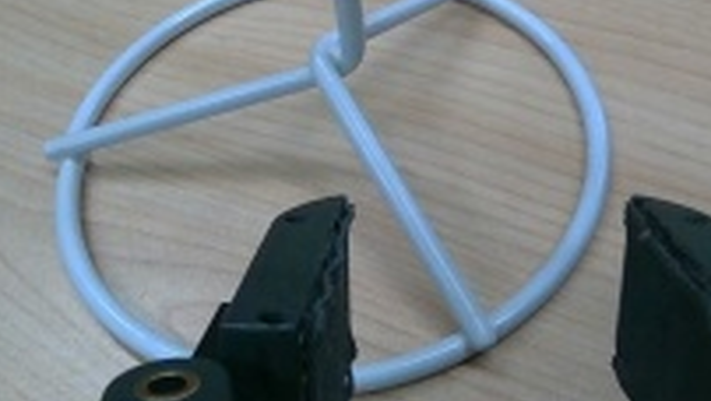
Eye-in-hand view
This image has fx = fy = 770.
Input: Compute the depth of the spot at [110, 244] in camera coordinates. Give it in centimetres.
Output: Approx. 18.3 cm.
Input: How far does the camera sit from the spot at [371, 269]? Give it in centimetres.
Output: Approx. 17.0 cm.
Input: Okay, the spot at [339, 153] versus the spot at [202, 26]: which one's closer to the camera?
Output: The spot at [339, 153].
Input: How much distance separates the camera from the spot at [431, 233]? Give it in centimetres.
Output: Approx. 15.4 cm.
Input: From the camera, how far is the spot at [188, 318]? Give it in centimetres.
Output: Approx. 16.9 cm.
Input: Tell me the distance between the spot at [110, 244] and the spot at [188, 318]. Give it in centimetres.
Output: Approx. 3.0 cm.
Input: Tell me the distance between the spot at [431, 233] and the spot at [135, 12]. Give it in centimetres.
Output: Approx. 13.1 cm.
